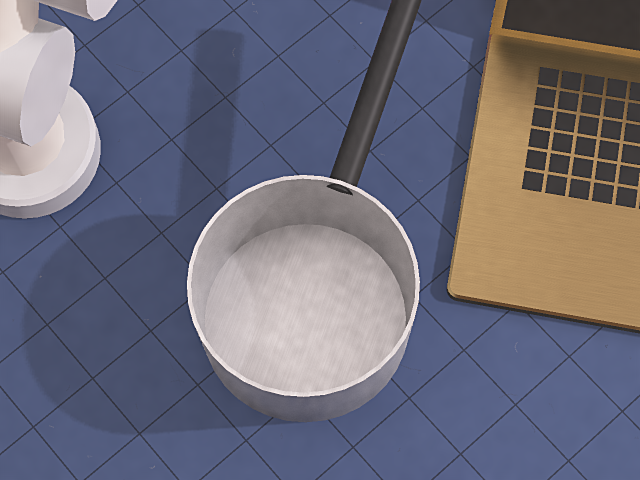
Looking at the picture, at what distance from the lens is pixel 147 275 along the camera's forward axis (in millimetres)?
1148

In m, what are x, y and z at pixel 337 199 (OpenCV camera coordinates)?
(0.013, -0.031, 1.099)

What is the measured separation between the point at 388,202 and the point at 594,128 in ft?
0.59

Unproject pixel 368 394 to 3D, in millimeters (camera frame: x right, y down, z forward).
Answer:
(37, 117, 1086)

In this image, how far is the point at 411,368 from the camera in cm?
112.1

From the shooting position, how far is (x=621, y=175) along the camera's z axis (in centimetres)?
116.1

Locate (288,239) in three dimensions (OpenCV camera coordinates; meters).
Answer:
(-0.025, 0.000, 1.153)

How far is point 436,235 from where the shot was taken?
1.16 m

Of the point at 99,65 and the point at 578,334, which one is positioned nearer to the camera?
the point at 578,334

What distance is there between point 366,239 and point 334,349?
92 mm

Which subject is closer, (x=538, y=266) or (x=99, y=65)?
(x=538, y=266)

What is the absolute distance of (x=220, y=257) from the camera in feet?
3.70

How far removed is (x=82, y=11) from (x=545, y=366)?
449mm

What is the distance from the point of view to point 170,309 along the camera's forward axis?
113.8 cm

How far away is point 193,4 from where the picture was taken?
4.037 ft

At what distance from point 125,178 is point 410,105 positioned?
0.24 meters

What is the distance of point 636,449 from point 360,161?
0.31 meters

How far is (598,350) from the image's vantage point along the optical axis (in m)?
1.12

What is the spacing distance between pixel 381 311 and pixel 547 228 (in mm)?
149

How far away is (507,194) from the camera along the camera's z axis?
45.54 inches
